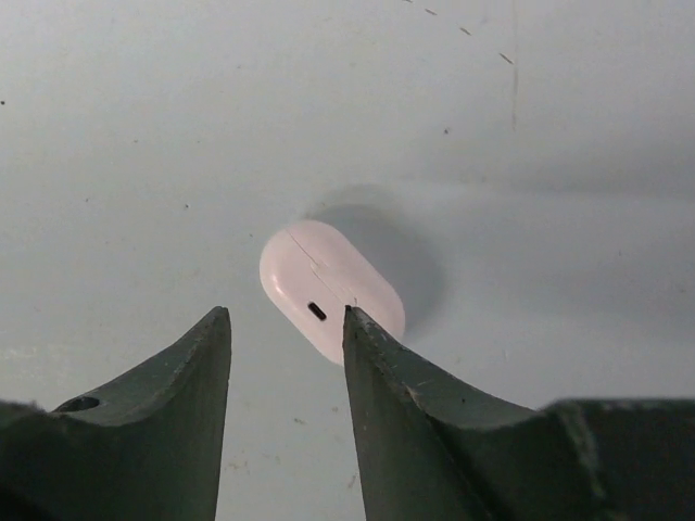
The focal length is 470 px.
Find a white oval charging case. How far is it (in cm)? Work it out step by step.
Pixel: (317, 276)
Opposite edges: (297, 326), (366, 259)
Size in the image = sqrt((366 - 297)^2 + (326 - 259)^2) = 96 px
True size: about 3.9 cm
Depth = focal length * true size / size in the image = 470 * 3.9 / 96 = 19.1 cm
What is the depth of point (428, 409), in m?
0.069
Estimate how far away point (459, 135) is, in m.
0.189
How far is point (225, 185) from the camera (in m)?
0.205
